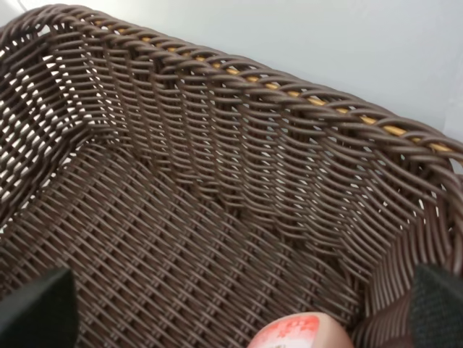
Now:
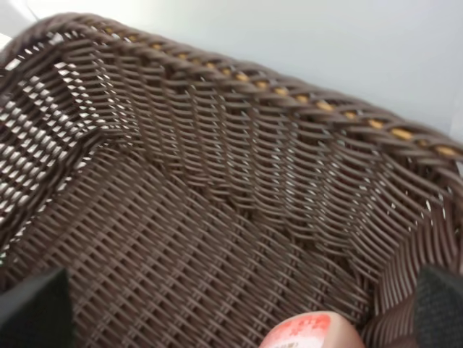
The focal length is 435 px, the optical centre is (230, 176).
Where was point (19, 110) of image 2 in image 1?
[4, 103]
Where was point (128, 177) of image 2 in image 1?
[114, 174]
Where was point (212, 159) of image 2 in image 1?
[201, 155]
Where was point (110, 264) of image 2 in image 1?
[94, 264]
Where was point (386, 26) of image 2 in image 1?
[380, 22]
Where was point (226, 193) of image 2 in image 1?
[214, 190]
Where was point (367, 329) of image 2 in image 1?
[358, 331]
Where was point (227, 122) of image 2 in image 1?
[217, 117]
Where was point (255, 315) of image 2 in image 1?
[242, 316]
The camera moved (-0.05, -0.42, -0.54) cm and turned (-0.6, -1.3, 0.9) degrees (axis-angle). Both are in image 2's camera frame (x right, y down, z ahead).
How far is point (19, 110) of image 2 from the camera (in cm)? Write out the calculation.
Match in image 1: (4, 103)
Lens distortion: small
Corrected for the turn = (4, 103) rotated by (0.6, 1.3, -0.9) degrees = (15, 103)
Disparity in y = 103 - 110 = -7 px, too small to triangulate
Depth by eye ~ 28.4 cm
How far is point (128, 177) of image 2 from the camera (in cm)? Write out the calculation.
Match in image 1: (114, 174)
Lens distortion: small
Corrected for the turn = (114, 174) rotated by (0.6, 1.3, -0.9) degrees = (124, 171)
Disparity in y = 171 - 177 = -6 px, too small to triangulate
Depth by eye ~ 31.4 cm
